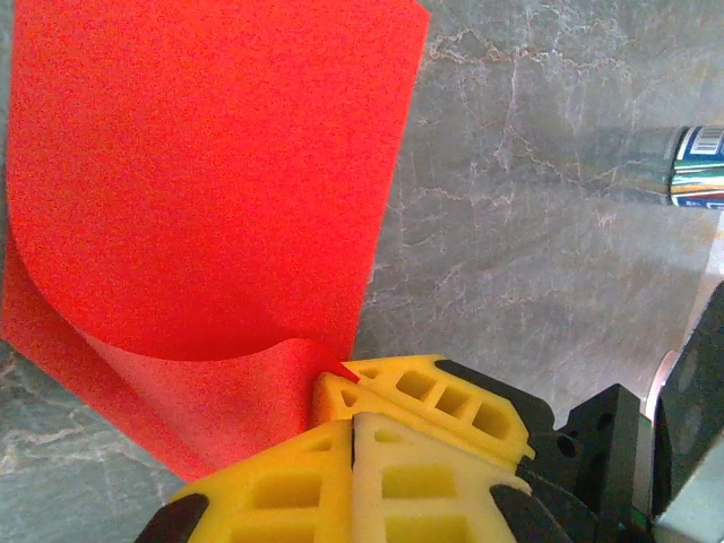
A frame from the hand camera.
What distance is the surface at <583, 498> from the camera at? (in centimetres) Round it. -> 12 cm
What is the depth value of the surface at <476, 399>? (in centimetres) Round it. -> 13 cm
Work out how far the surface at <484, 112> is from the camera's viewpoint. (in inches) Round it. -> 7 in
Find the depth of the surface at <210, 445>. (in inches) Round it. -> 5 in
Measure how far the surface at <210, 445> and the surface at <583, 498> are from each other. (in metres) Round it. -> 0.10 m
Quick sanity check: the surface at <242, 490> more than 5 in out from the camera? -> nope
